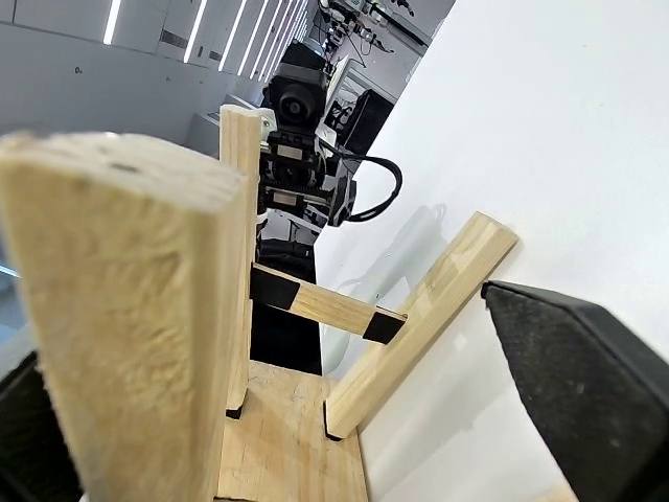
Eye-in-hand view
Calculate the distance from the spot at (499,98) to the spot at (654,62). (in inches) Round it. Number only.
5
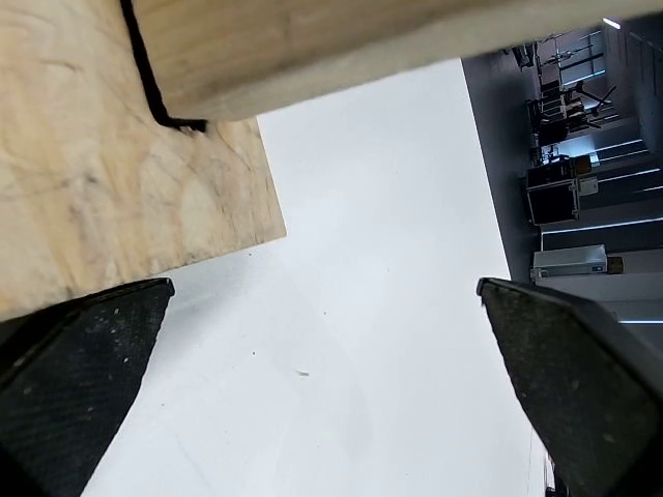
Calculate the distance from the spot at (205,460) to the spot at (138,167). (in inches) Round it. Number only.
4
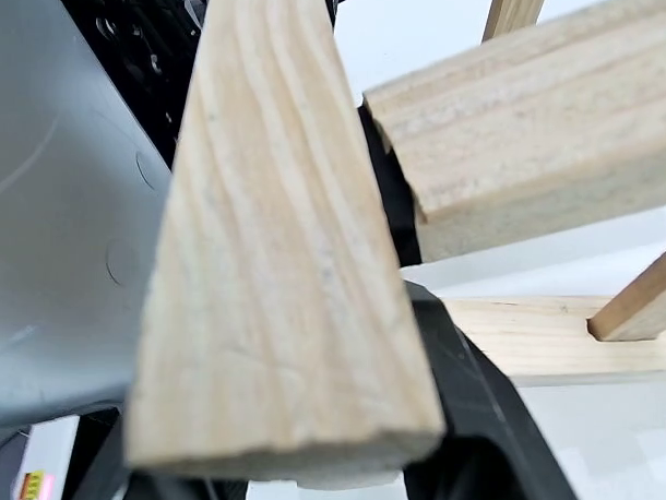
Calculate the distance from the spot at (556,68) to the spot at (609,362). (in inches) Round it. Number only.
6
